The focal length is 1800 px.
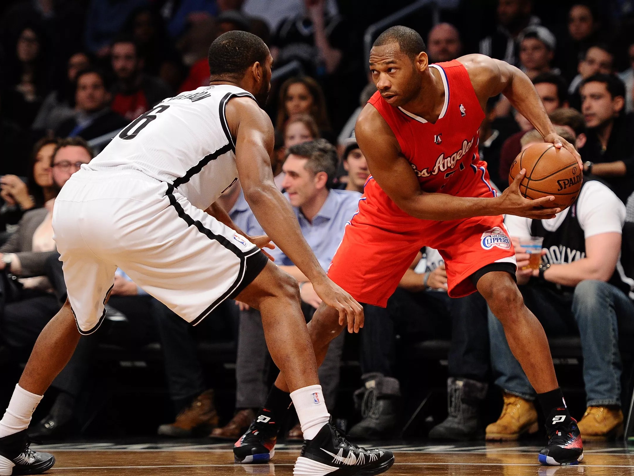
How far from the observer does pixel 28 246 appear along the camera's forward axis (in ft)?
38.4

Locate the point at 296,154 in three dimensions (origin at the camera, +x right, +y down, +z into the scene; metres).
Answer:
(-0.13, -0.51, 11.09)

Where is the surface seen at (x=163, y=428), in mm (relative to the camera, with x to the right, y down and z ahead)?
(-884, 1100, 10377)

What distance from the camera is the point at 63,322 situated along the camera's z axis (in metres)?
6.78

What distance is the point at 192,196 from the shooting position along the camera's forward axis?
6.60 m

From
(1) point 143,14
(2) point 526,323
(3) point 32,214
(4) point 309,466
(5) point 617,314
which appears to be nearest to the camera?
(4) point 309,466

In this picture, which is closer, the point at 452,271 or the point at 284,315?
the point at 284,315

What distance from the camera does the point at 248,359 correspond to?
988 cm

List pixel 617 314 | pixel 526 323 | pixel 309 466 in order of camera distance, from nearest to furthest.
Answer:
pixel 309 466 < pixel 526 323 < pixel 617 314

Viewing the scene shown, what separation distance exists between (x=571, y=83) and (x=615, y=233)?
5899mm

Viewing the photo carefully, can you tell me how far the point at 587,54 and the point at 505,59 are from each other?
1.54 meters

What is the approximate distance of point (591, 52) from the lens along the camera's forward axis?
45.9 feet

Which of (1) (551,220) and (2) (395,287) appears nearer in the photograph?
(2) (395,287)

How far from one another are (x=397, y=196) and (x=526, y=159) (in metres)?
0.55

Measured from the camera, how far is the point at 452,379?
957 centimetres

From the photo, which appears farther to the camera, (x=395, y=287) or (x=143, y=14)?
(x=143, y=14)

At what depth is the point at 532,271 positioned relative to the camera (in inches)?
370

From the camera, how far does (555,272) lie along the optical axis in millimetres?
9494

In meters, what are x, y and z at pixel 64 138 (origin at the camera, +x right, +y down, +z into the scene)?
(-1.90, -0.75, 13.56)

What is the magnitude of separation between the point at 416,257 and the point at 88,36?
35.3ft

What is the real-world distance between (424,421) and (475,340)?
0.90 m

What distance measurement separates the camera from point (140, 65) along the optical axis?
58.1 ft

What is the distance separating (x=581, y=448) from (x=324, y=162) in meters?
4.23
